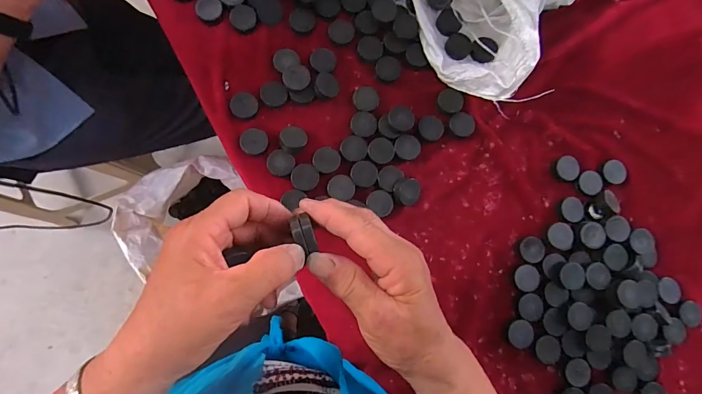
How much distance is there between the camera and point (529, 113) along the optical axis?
1.582ft

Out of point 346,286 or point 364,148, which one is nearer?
point 346,286

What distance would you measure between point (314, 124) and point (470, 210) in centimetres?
22.6

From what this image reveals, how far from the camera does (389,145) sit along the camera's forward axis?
1.493ft

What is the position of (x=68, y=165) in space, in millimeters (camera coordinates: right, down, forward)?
(-485, -54, 627)

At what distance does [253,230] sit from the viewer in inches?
9.83

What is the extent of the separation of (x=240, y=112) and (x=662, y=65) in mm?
582

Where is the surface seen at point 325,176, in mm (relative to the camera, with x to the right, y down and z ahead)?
(-31, -24, 444)

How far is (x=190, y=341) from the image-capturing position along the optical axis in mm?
189

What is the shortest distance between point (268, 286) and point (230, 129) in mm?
290

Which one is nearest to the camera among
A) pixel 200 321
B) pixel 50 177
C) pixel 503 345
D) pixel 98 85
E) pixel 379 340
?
pixel 200 321

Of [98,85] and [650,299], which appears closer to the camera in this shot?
[650,299]

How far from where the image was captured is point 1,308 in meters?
1.044

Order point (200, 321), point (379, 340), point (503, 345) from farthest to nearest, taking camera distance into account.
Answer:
point (503, 345) > point (379, 340) > point (200, 321)

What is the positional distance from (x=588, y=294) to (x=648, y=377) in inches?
5.02

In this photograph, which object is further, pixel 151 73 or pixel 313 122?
pixel 151 73

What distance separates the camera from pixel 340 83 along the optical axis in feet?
1.541

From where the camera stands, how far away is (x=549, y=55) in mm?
494

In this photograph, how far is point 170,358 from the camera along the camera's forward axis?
18.8 centimetres

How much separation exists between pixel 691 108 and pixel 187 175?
2.728ft

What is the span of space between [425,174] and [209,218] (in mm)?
308

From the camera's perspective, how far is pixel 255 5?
1.497ft

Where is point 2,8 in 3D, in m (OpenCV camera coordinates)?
(-0.385, -0.208, 0.404)
